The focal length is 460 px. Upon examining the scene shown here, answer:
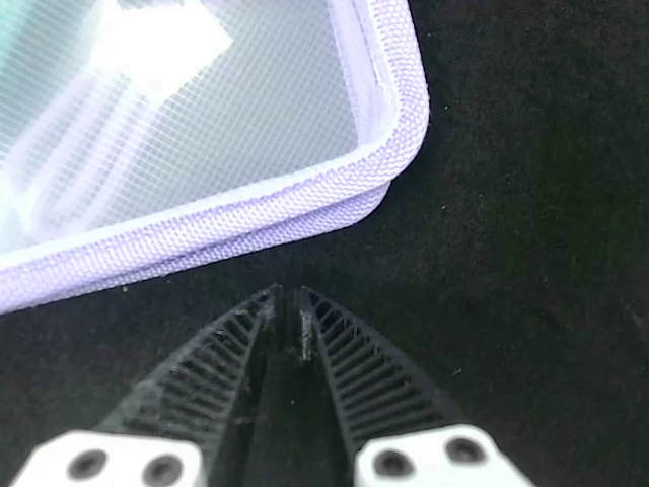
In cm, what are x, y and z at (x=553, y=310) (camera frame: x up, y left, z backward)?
(-2.5, -7.9, -15.5)

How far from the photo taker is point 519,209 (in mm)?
155

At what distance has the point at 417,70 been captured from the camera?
12.8 cm

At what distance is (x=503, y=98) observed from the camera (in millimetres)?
156

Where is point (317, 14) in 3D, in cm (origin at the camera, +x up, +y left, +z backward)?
(7.4, 0.0, -15.3)

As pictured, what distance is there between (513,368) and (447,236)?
0.049 meters

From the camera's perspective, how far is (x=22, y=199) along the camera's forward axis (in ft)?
0.462

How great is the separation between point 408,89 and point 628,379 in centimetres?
12.4

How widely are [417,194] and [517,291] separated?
4.7 centimetres

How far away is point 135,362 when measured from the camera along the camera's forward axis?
0.473 ft

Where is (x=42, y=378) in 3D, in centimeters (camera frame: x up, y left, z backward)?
(-4.3, 8.4, -14.1)

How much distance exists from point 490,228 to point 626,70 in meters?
0.076

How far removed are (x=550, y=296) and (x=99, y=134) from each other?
155 mm

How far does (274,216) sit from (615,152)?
0.399 ft

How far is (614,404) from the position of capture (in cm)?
15.6

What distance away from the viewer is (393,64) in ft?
0.417

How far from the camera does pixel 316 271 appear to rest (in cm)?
14.9

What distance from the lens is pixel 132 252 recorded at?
0.123 meters
